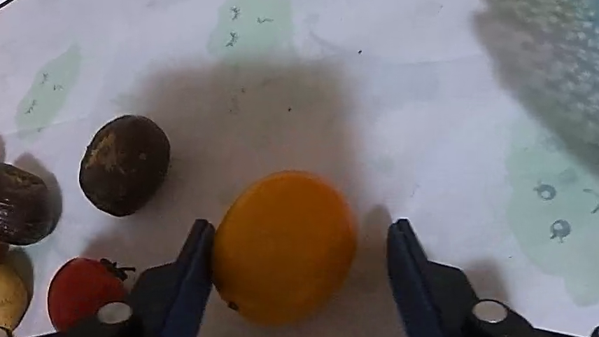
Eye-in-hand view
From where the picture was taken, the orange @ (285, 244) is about 105 millimeters away.
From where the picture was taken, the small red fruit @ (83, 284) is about 112 millimeters away.
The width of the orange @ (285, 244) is 36 millimeters.
